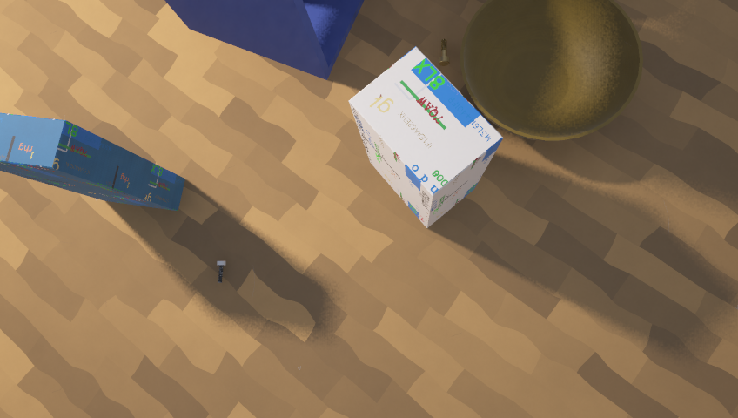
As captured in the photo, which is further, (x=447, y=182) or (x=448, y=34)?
(x=448, y=34)

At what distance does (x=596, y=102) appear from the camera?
0.44 metres

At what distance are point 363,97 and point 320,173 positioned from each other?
169 mm

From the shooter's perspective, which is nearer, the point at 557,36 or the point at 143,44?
the point at 557,36

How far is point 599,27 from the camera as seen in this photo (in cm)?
44.0

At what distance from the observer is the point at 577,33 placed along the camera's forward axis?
45.4cm

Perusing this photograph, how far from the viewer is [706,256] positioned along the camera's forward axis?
421mm

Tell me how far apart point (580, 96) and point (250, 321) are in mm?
402

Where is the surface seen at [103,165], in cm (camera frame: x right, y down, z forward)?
(-21.4, -3.5, 36.3)

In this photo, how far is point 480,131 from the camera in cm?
30.4

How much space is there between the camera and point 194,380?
448 millimetres

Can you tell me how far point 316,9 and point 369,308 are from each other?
329 millimetres

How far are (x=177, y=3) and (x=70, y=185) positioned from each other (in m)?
0.21

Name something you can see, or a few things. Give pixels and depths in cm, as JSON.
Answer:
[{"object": "box", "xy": [423, 136], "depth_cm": 30.7}, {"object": "bolt", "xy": [444, 57], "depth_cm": 47.1}]

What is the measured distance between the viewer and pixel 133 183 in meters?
0.40

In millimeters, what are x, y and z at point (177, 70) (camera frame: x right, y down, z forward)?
(-219, -157, 513)

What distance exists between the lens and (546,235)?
0.44 meters
